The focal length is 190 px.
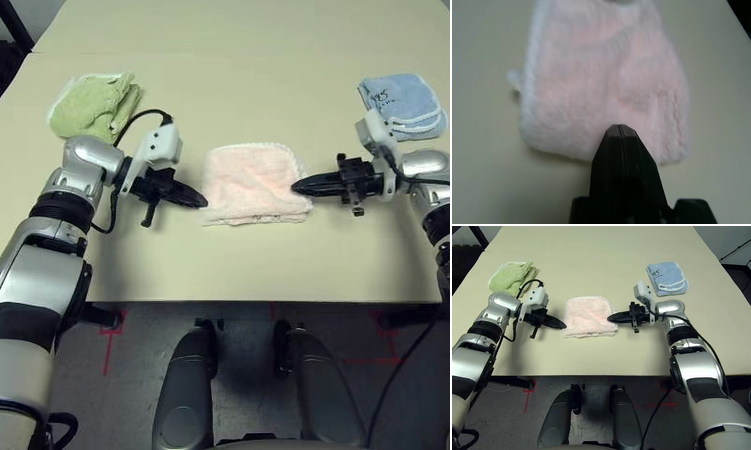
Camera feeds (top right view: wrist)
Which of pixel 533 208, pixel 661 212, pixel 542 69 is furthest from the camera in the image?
pixel 542 69

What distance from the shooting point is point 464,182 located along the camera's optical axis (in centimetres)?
13.7

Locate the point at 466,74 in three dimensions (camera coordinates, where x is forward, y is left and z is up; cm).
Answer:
(19.5, 14.6, 4.3)

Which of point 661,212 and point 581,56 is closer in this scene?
point 661,212

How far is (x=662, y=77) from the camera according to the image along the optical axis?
0.598 ft

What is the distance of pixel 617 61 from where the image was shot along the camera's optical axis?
7.47 inches

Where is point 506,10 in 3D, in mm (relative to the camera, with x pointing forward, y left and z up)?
(262, 139, 150)

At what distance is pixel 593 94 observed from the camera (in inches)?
6.70

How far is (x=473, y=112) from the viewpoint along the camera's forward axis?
17.0cm

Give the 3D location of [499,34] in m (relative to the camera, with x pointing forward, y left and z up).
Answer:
(0.233, 0.132, 0.102)

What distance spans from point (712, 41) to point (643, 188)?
224 millimetres

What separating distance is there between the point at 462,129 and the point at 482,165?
0.142ft

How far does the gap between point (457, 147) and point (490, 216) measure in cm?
6.7

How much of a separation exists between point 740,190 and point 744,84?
0.117 m

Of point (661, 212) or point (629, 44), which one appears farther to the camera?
point (629, 44)

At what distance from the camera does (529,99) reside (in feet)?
0.543

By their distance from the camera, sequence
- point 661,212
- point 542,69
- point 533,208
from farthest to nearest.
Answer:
point 542,69
point 533,208
point 661,212

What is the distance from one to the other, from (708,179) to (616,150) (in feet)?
0.268

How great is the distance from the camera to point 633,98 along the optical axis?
0.177 m

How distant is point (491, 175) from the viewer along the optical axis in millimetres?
140

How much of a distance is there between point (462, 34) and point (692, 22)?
305 millimetres

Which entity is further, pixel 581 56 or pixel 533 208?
pixel 581 56

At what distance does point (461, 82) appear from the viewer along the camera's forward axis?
18.9cm
